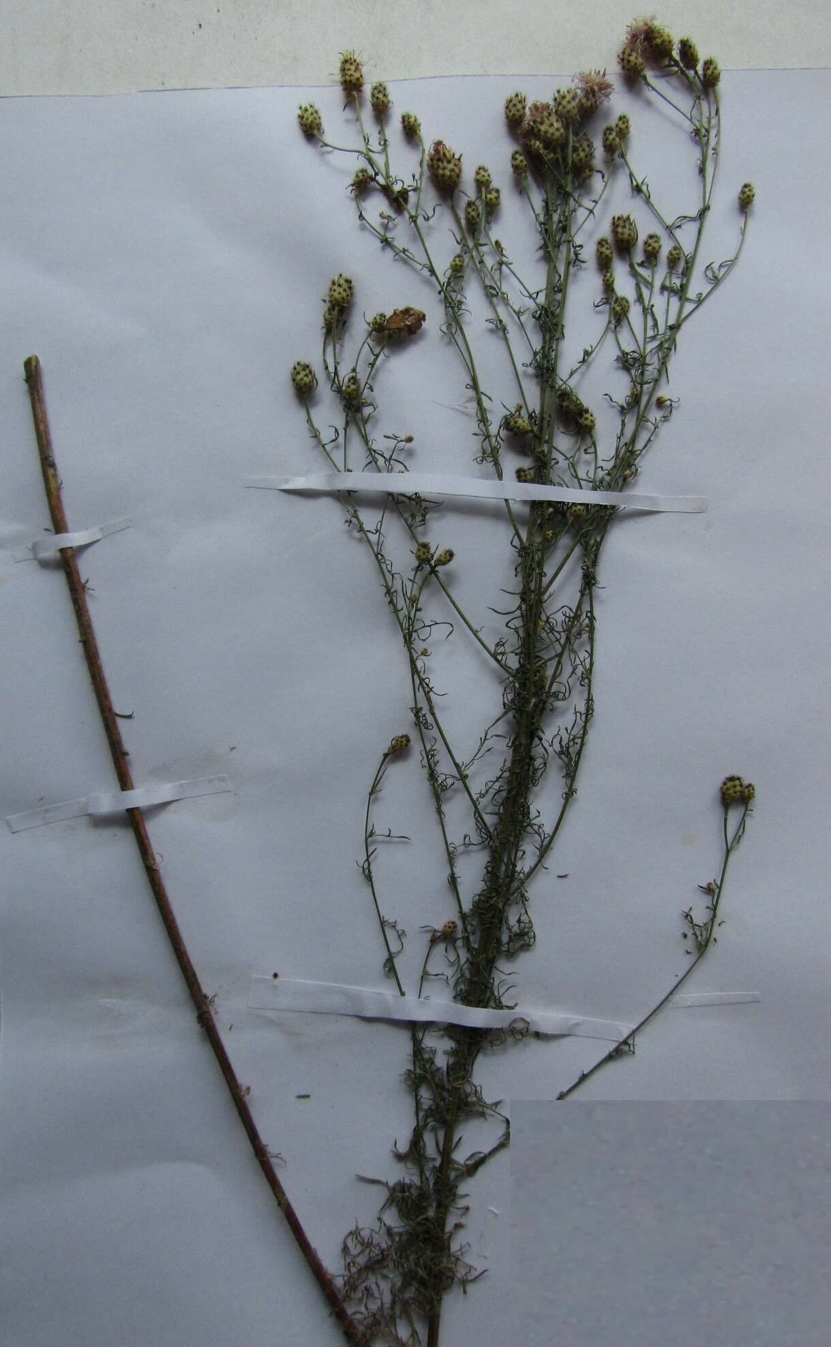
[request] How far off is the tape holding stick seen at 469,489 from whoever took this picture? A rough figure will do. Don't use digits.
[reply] four hundred seven millimetres
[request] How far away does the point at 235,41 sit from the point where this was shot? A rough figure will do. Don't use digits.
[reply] four hundred seventeen millimetres
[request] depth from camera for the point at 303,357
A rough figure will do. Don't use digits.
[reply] four hundred fifteen millimetres
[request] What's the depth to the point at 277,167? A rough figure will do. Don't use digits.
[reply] four hundred fourteen millimetres
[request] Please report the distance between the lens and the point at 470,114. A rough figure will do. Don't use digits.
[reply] four hundred thirteen millimetres
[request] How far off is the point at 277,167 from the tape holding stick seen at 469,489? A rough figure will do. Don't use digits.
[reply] one hundred eighteen millimetres
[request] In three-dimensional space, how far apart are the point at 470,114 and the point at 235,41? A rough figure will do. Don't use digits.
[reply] seventy-seven millimetres
